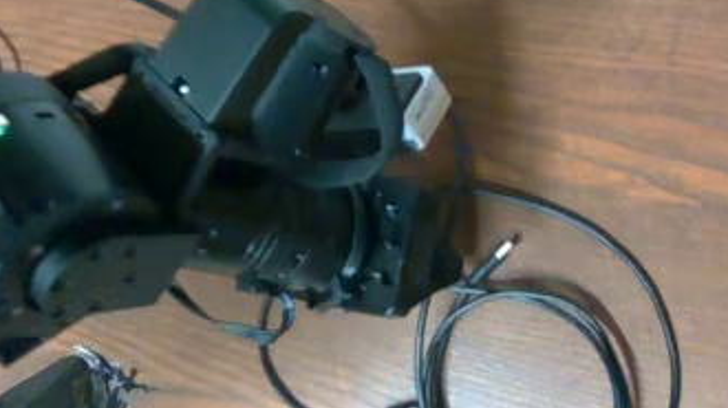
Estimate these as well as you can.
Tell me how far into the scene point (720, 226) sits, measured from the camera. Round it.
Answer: 40 centimeters
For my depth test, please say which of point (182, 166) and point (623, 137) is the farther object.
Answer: point (623, 137)
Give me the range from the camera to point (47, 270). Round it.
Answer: 22 centimeters
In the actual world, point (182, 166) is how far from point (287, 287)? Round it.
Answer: 10 centimeters
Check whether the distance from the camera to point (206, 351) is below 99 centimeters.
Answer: yes
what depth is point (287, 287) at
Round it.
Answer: 33 centimeters
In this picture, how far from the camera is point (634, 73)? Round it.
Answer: 43 centimeters
